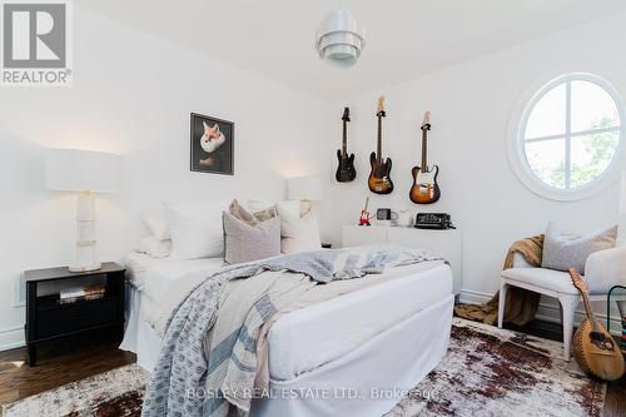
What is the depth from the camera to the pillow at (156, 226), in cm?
258.6
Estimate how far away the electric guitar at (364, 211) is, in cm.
396.4
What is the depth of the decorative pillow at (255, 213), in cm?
238.7
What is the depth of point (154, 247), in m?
2.526
